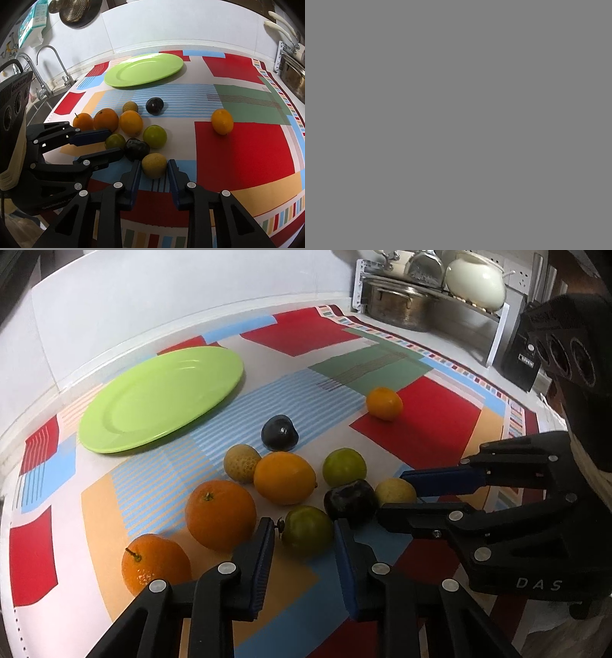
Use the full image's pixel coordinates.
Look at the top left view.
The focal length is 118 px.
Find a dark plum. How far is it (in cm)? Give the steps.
Pixel: (137, 149)
Edge pixels: (126, 157), (144, 141)
Size in pixels = √((144 - 126)² + (157 - 141)²) = 24 px
Physical size ≈ 2.7 cm
Depth = focal length × physical size / size in pixels = 118 × 2.7 / 24 = 13.3 cm
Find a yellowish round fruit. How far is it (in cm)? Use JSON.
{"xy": [154, 165], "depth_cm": 11.1}
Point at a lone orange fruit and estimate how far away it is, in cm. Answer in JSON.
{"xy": [222, 121], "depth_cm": 12.8}
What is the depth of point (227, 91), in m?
0.196
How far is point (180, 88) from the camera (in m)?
0.220
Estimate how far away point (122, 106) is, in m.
0.214
